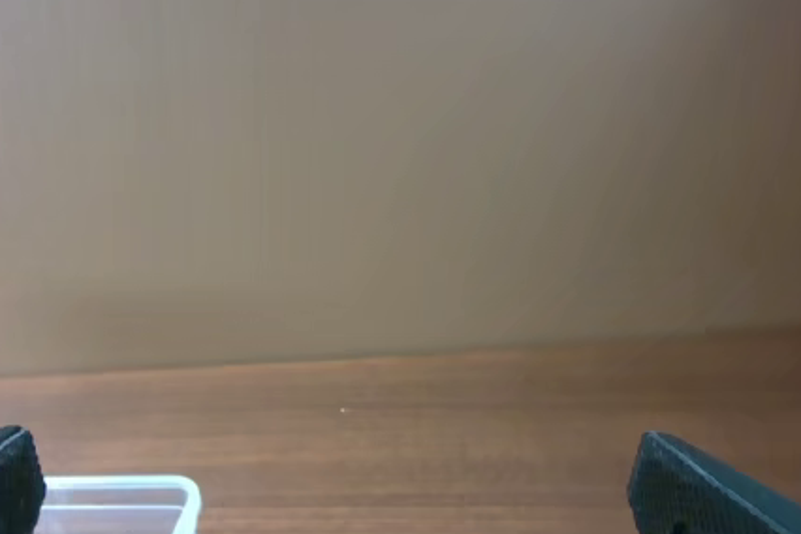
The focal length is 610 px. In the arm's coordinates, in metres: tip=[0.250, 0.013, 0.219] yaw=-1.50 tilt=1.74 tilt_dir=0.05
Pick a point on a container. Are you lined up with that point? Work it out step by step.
Container: at (115, 529)
Spot straight below the gripper: below the image
Error right in the image ≈ -0.139 m
Error up in the image ≈ 0.193 m
Image right, in the arm's axes = (cos(yaw), sin(yaw)) = (cos(-1.50), sin(-1.50)) = (0.071, -0.997)
Image up, in the arm's axes = (-sin(yaw), cos(yaw)) = (0.997, 0.071)
Move = error right × image right + error up × image up = -0.139 × (0.071, -0.997) + 0.193 × (0.997, 0.071) = (0.183, 0.152) m
New position = tip + move = (0.250, 0.013) + (0.183, 0.152) = (0.433, 0.165) m
Distance to move = √(0.183² + 0.152²) = 0.238 m
Lined up (within 0.02 m)? 0.238 ≥ 0.02, so no
